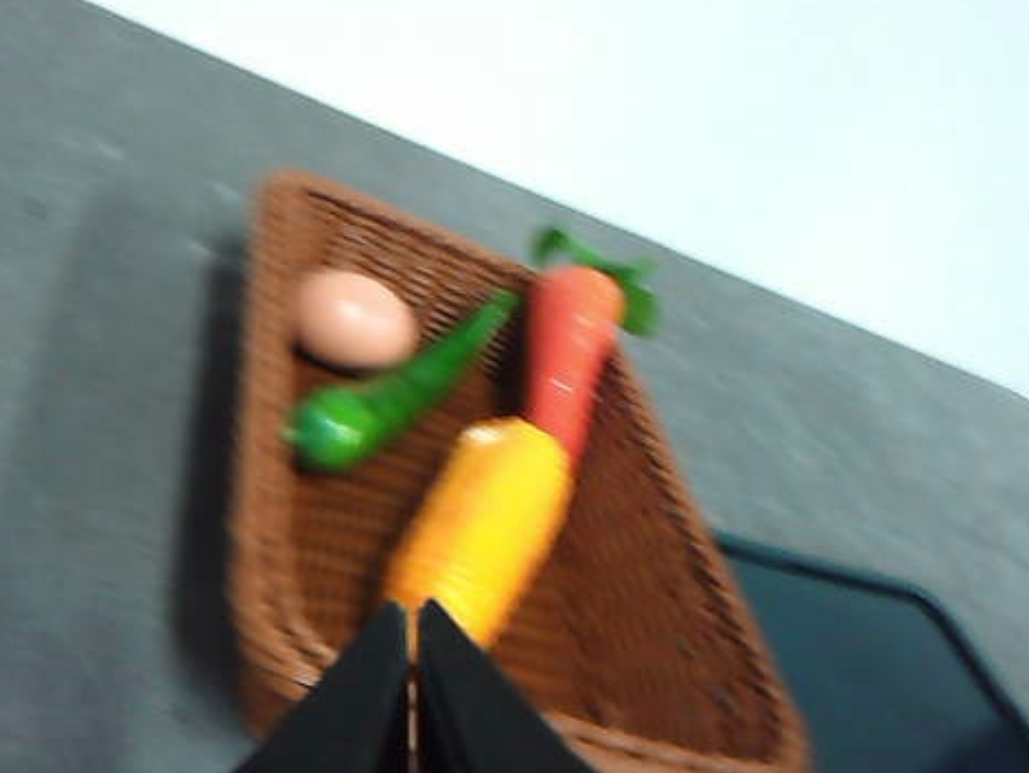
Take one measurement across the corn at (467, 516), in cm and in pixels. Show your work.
True span ≈ 4.7 cm
Endpoints: (427, 494), (542, 558)
Span in the image = √((542 − 427)² + (558 − 494)²) = 132 px
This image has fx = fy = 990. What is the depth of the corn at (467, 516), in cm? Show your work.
Depth = focal length × true span / span in the image = 990 × 4.7 / 132 = 35.2 cm
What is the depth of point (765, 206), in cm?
88.4
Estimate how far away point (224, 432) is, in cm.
40.4
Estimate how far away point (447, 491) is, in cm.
36.2
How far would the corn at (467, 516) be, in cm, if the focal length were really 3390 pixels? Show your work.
Depth = focal length × true span / span in the image = 3390 × 4.7 / 132 = 120.7 cm
